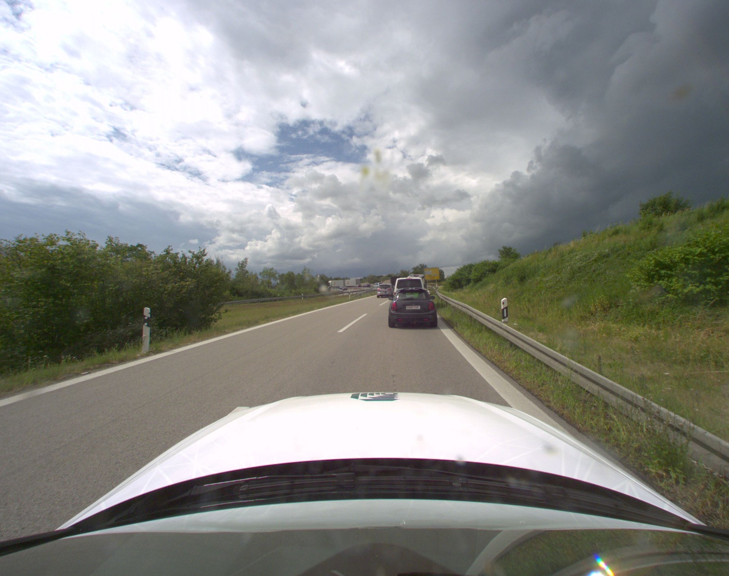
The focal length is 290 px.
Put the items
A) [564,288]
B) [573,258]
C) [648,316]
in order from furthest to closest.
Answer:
[573,258] > [564,288] > [648,316]

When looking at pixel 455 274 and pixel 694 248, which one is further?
pixel 455 274

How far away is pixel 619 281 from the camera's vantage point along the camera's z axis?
11607 millimetres

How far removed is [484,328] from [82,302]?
14.6 m

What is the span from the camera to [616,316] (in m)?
9.70

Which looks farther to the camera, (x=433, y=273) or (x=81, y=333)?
(x=433, y=273)

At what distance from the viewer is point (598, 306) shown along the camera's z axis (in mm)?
11067

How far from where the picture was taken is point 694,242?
8.31 m

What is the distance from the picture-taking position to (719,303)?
309 inches

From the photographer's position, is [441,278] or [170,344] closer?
[170,344]

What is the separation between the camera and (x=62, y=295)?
35.1ft

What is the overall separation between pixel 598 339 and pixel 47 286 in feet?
56.9

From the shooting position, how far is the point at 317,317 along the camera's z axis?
14196 millimetres

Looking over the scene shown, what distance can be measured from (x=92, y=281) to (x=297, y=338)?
8869 millimetres

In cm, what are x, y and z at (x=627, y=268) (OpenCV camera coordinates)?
(1133, -81, 1213)

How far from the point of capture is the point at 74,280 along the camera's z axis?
1069 centimetres

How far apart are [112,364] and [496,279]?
33748mm

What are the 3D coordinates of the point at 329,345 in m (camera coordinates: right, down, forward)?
(-0.90, 1.48, 7.57)

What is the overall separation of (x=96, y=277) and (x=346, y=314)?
1033 centimetres

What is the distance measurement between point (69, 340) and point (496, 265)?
48002 mm

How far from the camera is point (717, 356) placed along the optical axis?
4444 millimetres

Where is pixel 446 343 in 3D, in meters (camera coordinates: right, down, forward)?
(2.11, 1.40, 7.41)

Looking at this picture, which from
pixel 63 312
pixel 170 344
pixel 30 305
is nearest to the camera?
pixel 170 344
